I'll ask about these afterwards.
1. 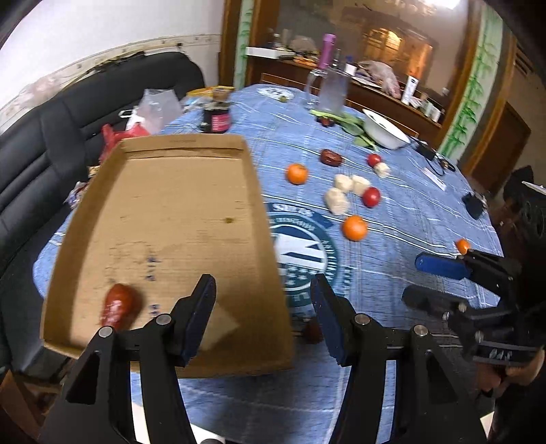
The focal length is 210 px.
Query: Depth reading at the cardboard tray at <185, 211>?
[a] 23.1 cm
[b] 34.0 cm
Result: [a] 23.1 cm
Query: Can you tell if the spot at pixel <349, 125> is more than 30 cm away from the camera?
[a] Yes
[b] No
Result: [a] Yes
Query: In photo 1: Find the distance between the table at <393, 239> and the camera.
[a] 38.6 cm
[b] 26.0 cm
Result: [b] 26.0 cm
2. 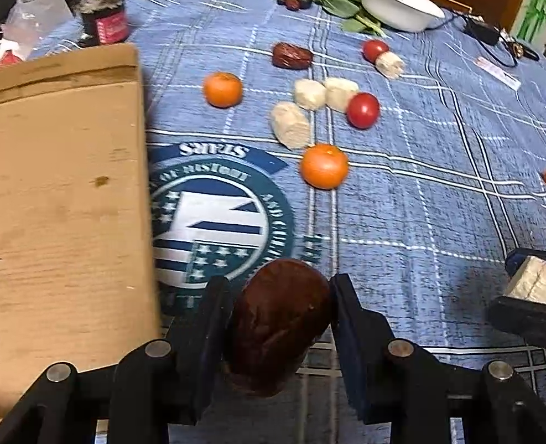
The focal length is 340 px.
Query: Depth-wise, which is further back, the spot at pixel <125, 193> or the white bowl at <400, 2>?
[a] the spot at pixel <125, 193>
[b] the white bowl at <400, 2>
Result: [b] the white bowl at <400, 2>
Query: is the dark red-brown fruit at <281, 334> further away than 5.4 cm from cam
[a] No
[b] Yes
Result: [b] Yes
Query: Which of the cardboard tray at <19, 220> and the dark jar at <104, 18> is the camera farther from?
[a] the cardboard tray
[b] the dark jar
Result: [b] the dark jar
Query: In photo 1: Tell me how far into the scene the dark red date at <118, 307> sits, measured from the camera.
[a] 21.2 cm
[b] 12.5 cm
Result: [b] 12.5 cm
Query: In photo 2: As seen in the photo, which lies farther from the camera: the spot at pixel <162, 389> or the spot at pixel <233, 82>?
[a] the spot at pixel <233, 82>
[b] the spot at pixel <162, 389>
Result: [a] the spot at pixel <233, 82>
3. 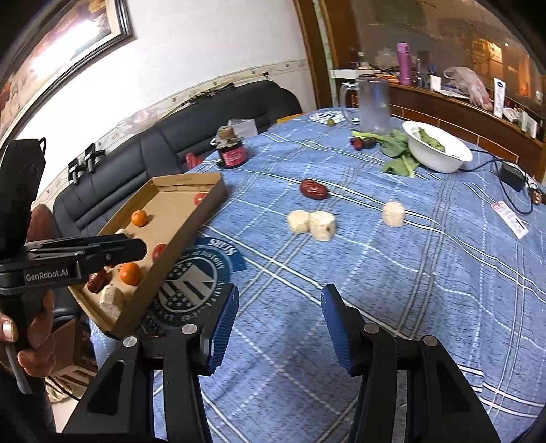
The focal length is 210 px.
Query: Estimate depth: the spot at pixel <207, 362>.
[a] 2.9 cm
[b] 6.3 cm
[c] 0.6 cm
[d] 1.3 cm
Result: [b] 6.3 cm
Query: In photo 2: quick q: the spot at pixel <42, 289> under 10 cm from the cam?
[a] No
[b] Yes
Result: [a] No
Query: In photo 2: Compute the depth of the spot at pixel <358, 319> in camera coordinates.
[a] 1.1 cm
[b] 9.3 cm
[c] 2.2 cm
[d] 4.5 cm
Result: [b] 9.3 cm
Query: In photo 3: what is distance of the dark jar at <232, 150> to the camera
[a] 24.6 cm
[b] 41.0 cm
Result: [b] 41.0 cm
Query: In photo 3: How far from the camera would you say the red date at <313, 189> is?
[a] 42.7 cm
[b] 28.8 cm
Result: [b] 28.8 cm
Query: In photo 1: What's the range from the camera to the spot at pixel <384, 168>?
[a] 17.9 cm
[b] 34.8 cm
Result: [b] 34.8 cm
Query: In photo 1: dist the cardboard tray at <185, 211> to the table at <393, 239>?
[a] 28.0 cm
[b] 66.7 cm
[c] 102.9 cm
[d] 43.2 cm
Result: [a] 28.0 cm
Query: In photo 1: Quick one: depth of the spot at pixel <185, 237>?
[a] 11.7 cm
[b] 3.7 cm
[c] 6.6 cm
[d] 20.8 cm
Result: [d] 20.8 cm
